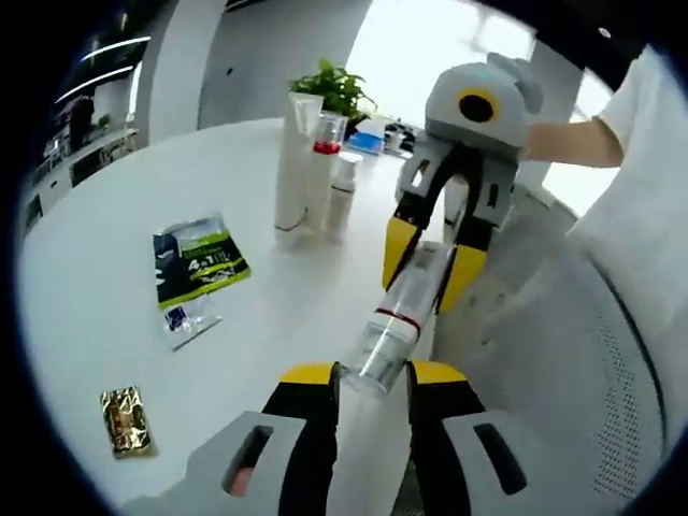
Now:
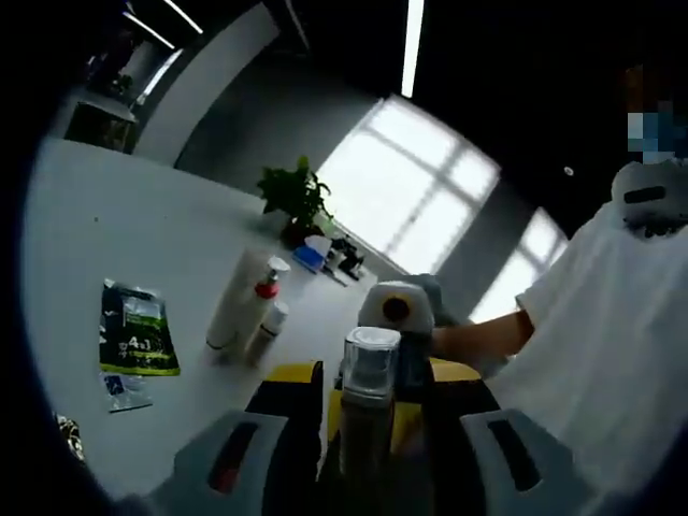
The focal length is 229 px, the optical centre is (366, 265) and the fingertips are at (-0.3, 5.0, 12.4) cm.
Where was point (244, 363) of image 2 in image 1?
[323, 242]
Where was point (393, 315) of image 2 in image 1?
[475, 115]
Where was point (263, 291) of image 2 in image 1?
[324, 149]
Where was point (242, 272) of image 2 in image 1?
[292, 128]
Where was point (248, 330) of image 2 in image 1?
[319, 200]
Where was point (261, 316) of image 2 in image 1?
[329, 176]
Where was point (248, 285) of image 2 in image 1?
[305, 143]
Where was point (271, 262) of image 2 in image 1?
[323, 116]
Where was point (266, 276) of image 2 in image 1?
[323, 132]
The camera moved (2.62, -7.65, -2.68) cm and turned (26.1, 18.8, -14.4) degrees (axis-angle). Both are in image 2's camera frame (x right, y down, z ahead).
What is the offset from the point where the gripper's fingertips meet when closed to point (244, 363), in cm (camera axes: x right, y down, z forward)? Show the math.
In image 1: (323, 242)
Lens distortion: too large to triangulate
Depth: about 29.1 cm
Right of the camera: about -18.8 cm
Down from the camera: about 15.2 cm
Offset = (right, down, depth) - fingertips = (-18.8, 15.2, 29.1) - (-0.3, 5.0, 12.4) = (-18.5, 10.2, 16.7) cm
Between the fingers? no
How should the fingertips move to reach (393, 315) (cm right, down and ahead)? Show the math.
In image 1: (475, 115)
Lens distortion: too large to triangulate
Depth: about 21.8 cm
Right of the camera: about 2.7 cm
Down from the camera: about 4.9 cm
Offset = (right, down, depth) - fingertips = (2.7, 4.9, 21.8) - (-0.3, 5.0, 12.4) = (3.0, -0.1, 9.4) cm
Between the fingers? no
